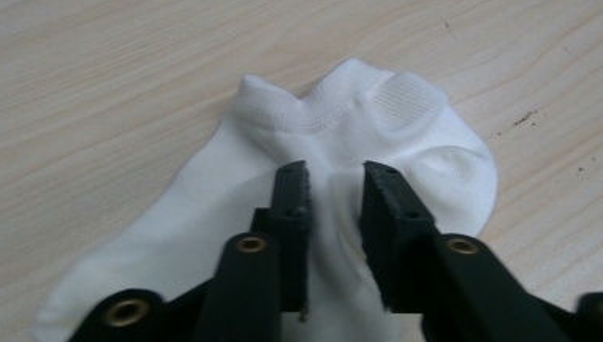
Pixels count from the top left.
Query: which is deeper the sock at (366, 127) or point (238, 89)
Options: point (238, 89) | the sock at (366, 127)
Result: point (238, 89)
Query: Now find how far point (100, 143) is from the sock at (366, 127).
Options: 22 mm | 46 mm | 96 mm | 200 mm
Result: 96 mm
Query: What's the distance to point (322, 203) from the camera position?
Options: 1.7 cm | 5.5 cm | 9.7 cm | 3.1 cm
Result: 9.7 cm
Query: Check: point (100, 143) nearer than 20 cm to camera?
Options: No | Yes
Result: Yes
